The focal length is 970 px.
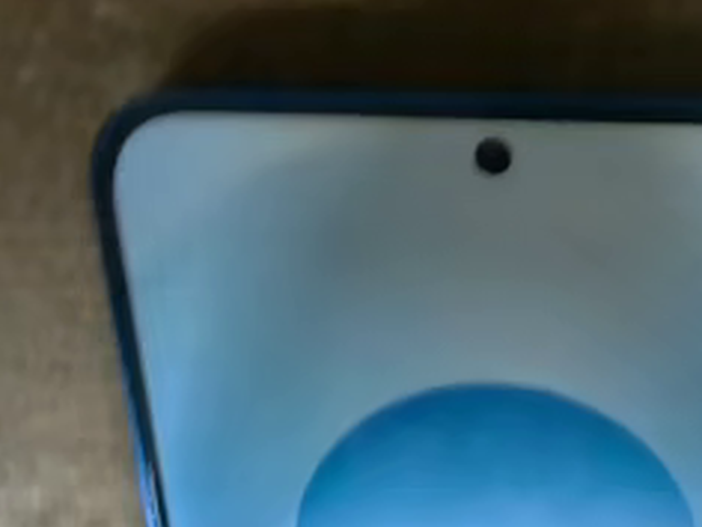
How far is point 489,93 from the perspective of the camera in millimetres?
89

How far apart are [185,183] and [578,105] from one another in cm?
3.6

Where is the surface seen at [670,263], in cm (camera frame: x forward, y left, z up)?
(8.6, -2.9, 0.0)

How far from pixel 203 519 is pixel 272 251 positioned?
32 millimetres

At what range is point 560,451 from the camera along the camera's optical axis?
9.4cm

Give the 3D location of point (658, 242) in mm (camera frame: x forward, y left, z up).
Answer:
(85, -28, 2)

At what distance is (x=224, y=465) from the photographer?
0.103m

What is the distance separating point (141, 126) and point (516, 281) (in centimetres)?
3.6

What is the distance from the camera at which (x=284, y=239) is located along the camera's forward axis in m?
0.094

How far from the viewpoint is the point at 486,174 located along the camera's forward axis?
87 millimetres

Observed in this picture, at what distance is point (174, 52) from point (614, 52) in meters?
0.043

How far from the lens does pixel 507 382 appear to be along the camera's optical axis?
0.305 feet

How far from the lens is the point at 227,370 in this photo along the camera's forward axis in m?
0.099

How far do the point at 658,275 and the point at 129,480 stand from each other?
0.220 ft

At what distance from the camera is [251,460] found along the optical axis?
10.2cm

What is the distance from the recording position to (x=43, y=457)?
0.119 m

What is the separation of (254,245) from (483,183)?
0.022 meters

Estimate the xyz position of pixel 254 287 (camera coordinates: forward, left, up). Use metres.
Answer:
(0.096, 0.009, -0.002)
